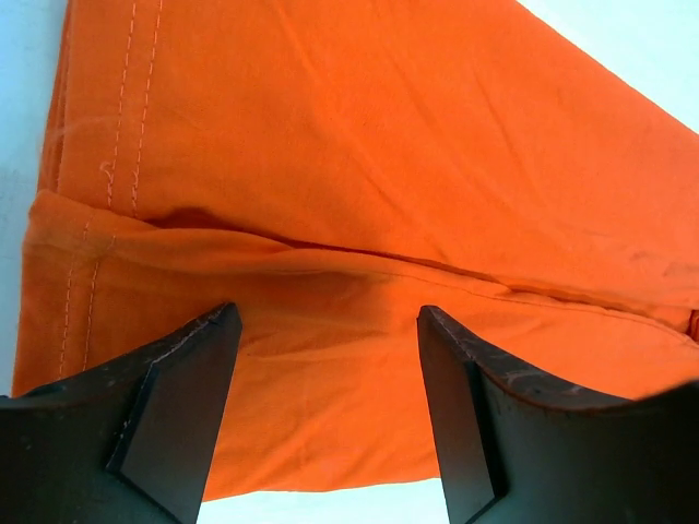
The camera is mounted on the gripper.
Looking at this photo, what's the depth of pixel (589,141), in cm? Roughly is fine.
20 cm.
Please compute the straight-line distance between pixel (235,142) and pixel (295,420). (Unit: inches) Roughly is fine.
4 in.
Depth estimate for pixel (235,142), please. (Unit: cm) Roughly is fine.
13 cm.
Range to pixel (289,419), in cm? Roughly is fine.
18 cm.
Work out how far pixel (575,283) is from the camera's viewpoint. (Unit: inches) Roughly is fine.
9 in.
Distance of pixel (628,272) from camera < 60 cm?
Yep.
